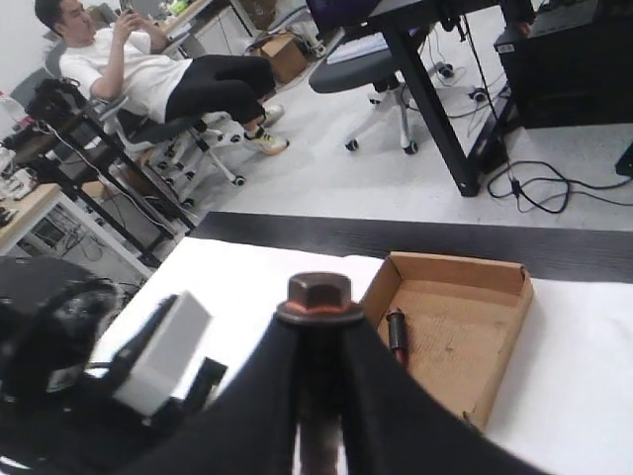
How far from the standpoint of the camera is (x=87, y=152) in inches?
84.92

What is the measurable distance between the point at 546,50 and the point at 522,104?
0.795 ft

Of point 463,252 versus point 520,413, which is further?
point 463,252

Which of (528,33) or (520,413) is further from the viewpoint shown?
(528,33)

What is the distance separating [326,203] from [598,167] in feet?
3.365

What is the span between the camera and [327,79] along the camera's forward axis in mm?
2005

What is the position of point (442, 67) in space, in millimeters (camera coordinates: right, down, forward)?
(610, -714, 2365)

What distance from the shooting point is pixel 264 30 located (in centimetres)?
368.5

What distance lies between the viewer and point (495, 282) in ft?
1.617

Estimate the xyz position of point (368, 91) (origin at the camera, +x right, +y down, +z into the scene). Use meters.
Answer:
(0.286, -0.683, 2.685)

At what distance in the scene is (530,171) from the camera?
162.6 centimetres

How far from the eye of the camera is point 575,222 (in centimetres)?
139.4

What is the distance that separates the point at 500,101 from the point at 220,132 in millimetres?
1938

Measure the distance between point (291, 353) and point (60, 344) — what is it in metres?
0.199

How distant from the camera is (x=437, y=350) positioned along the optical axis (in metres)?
0.487

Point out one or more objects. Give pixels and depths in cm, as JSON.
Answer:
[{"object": "held bolt", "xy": [318, 293], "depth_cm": 10.6}]

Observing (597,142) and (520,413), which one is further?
(597,142)

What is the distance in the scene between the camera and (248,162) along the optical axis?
285.3 centimetres
